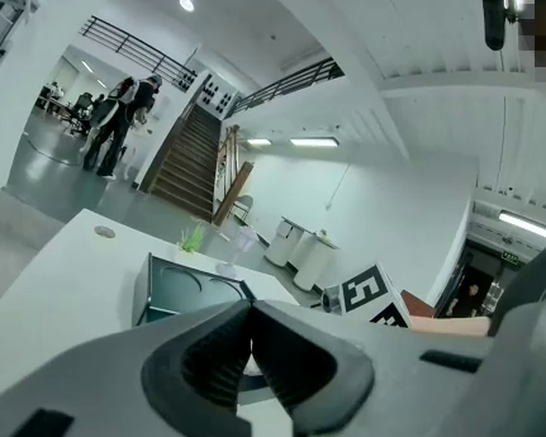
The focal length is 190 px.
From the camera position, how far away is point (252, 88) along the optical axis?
16.856 ft

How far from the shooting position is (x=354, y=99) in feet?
6.985

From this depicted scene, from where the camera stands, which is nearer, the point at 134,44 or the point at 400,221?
the point at 400,221

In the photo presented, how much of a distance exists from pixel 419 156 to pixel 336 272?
2071mm

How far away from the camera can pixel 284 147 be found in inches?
186.80

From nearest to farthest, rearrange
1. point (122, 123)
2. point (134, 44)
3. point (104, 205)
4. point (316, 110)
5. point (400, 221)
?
point (104, 205) < point (122, 123) < point (400, 221) < point (316, 110) < point (134, 44)

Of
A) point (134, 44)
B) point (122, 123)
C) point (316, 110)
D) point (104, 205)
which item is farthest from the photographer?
point (134, 44)

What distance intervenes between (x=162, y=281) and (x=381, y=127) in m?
3.184

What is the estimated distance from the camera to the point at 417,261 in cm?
205.8

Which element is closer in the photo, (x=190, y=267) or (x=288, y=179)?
(x=190, y=267)

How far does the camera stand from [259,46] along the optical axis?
4.327 meters

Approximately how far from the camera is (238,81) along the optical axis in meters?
4.976

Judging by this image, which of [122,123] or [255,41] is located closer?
[122,123]

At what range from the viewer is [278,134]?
4530 millimetres

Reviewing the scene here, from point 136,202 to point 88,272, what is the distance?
2336 mm

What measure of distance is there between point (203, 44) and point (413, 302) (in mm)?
7448

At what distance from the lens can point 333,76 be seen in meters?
2.634

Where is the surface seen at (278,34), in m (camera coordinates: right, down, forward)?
(0.288, -4.617, 3.679)

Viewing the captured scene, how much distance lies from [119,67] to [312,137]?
18.442 feet

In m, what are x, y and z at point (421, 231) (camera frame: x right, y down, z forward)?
(1.851, 0.172, 2.136)

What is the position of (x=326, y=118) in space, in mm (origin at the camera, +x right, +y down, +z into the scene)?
(947, -1698, 3033)

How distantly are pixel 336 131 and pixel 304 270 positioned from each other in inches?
98.08

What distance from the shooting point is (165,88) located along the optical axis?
4.107 metres
